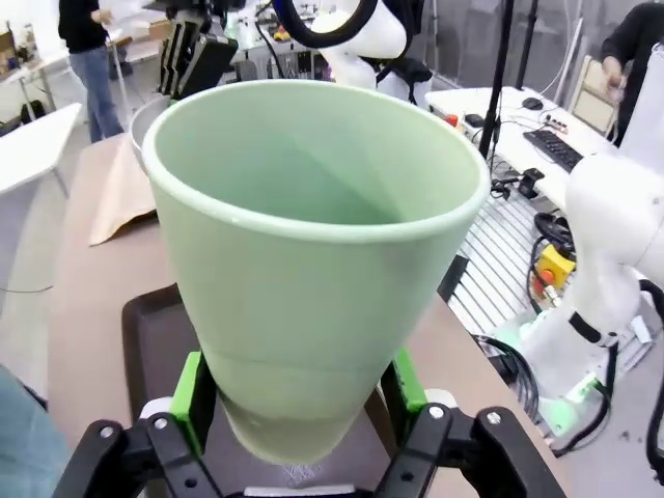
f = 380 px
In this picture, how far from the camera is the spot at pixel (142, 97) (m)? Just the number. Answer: 3.352
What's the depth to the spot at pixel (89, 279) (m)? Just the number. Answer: 0.561
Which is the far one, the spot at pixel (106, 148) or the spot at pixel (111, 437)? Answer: spot at pixel (106, 148)
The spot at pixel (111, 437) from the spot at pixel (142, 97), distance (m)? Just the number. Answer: 4.120
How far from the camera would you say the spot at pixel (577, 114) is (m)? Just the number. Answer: 2.247
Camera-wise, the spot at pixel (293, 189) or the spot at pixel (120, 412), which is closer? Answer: spot at pixel (293, 189)
